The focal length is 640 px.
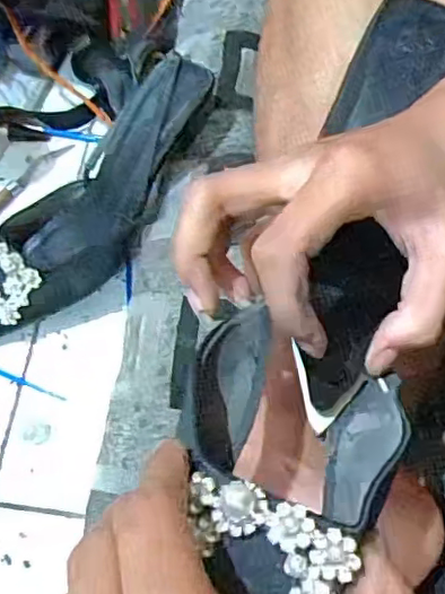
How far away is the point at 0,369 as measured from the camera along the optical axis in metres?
0.461

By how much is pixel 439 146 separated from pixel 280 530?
0.167 m

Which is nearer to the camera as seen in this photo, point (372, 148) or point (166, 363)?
point (372, 148)

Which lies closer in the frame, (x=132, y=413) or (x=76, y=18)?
(x=132, y=413)

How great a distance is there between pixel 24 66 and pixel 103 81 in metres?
0.072

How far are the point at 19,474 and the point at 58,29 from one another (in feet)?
1.165

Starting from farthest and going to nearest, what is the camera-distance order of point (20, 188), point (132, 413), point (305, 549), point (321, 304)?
point (20, 188), point (132, 413), point (321, 304), point (305, 549)

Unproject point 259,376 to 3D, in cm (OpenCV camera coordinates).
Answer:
(1.5, 3.2, 25.9)

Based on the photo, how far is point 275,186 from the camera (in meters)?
0.251

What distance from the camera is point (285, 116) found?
0.392 m

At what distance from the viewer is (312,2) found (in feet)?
1.286

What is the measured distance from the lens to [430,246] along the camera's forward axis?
255mm

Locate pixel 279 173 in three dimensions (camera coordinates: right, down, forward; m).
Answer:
(0.023, -0.049, 0.253)

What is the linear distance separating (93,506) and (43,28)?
37.9 centimetres

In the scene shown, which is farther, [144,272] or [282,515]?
[144,272]

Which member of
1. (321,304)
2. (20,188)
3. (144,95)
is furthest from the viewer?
(20,188)

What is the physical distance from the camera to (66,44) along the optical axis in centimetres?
53.8

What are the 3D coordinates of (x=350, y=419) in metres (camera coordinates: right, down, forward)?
(0.053, 0.050, 0.261)

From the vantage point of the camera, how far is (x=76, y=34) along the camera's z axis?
1.760 feet

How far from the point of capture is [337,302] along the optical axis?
0.985ft

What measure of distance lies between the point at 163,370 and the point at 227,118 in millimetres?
198

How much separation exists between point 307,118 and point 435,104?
0.111 metres

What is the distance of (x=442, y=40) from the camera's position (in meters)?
0.347
